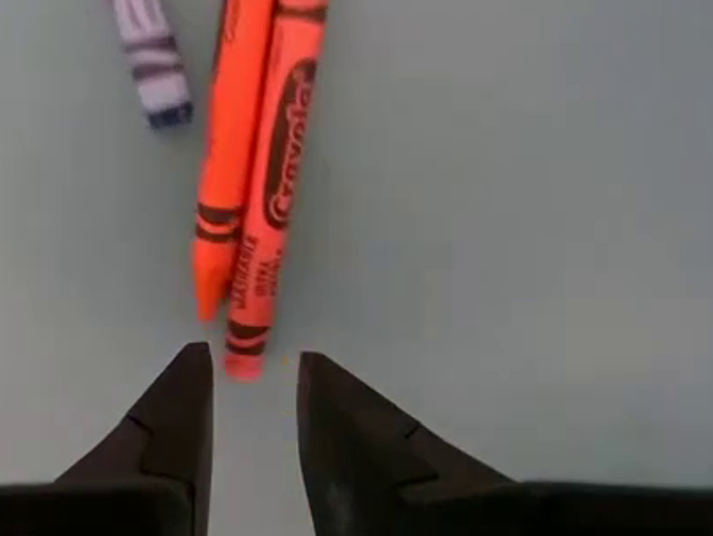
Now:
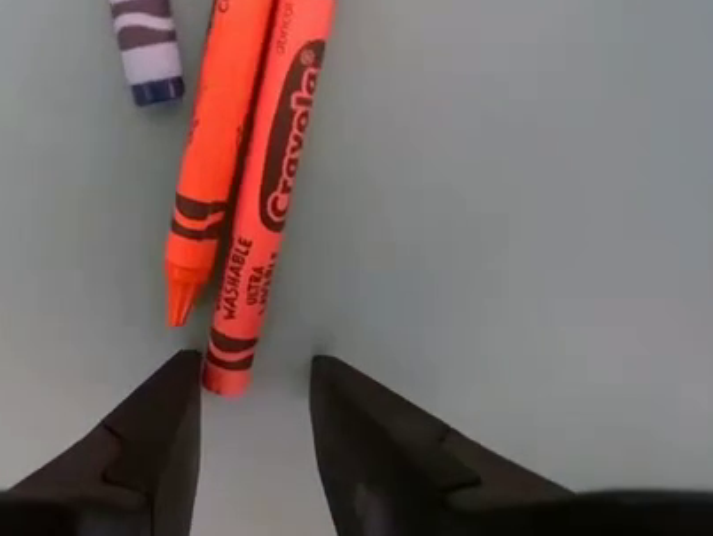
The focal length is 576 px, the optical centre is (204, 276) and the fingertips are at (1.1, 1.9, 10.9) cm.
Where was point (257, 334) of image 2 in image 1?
[268, 323]
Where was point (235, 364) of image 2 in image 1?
[248, 350]
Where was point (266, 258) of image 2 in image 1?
[272, 253]
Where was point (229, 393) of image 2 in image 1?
[243, 376]
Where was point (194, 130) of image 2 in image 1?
[211, 148]
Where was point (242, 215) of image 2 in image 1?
[249, 216]
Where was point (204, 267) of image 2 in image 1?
[227, 266]
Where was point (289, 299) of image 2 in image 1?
[297, 291]
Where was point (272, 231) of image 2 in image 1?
[275, 229]
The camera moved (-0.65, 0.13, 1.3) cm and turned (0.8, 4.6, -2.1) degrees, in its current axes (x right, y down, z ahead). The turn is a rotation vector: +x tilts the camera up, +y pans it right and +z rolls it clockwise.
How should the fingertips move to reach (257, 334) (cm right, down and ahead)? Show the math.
Match in image 1: (268, 323)
Lens distortion: small
With the camera's turn undone = (268, 323) rotated by (-0.8, -4.6, 2.1) degrees = (220, 332)
Shift in x = 220 − 257 = -37 px
Pixels from centre = 220 − 204 = 16 px
Depth = (focal length × move right − pixels from centre × move ahead) / shift = (576 × (-0.65) − 16 × 1.3) / (-37) = (-374.4 − 20.8) / (-37) = -395.2 / (-37) = 10.7 cm
Right of the camera = (x − centre x) × depth / focal length = (257 − 204) × 10.7 / 576 = 1.0 cm
Down from the camera = (y − centre y) × depth / focal length = (334 − 276) × 10.7 / 576 = 1.1 cm
Offset = (right, down, depth) − fingertips = (1.0, 1.1, 10.7) − (1.1, 1.9, 10.9) = (-0.1, -0.8, -0.2) cm
Between the fingers? yes
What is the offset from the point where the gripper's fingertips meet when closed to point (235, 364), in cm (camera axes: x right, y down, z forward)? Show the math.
Match in image 1: (248, 350)
Lens distortion: small
With the camera's turn undone = (248, 350) rotated by (-0.8, -4.6, 2.1) degrees = (199, 359)
Shift in x = 199 − 235 = -36 px
Pixels from centre = 199 − 204 = -5 px
Depth = (focal length × move right − pixels from centre × move ahead) / shift = (576 × (-0.65) − (-5) × 1.3) / (-36) = (-374.4 − (-6.5)) / (-36) = -367.9 / (-36) = 10.2 cm
Right of the camera = (x − centre x) × depth / focal length = (235 − 204) × 10.2 / 576 = 0.5 cm
Down from the camera = (y − centre y) × depth / focal length = (364 − 276) × 10.2 / 576 = 1.6 cm
Offset = (right, down, depth) − fingertips = (0.5, 1.6, 10.2) − (1.1, 1.9, 10.9) = (-0.6, -0.3, -0.7) cm
Between the fingers? yes
